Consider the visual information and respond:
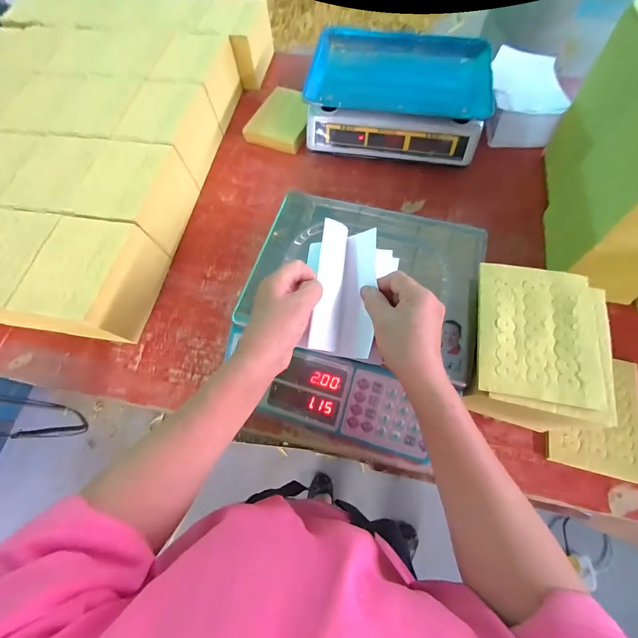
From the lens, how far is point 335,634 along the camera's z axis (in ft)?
0.564

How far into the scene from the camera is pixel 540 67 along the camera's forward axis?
637 millimetres

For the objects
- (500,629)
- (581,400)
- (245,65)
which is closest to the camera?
(500,629)

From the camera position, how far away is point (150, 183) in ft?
1.659

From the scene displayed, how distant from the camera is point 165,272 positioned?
1.833ft

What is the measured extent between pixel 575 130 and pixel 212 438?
27.52 inches

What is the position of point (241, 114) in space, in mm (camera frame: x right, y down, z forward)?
(-174, -463, 734)

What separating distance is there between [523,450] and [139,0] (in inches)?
45.11

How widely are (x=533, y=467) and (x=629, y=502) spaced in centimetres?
10.9

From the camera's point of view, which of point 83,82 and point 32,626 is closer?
point 32,626

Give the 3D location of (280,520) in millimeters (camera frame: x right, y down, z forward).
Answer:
(-33, 173, 279)

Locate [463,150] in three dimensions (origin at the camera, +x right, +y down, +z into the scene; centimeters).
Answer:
(26.1, -30.5, 58.9)

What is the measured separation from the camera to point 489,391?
342mm

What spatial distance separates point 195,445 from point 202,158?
569mm

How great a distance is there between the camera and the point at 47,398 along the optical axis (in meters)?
1.169

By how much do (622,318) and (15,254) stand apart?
891 mm

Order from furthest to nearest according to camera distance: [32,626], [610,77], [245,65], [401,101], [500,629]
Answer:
1. [245,65]
2. [401,101]
3. [610,77]
4. [500,629]
5. [32,626]

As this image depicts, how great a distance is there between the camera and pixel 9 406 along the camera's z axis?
3.510ft

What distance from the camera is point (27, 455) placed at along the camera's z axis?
53.85 inches

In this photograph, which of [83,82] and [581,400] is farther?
[83,82]

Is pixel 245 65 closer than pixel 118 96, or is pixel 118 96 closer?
pixel 118 96

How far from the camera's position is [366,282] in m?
0.371

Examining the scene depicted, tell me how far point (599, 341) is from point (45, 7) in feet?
4.099
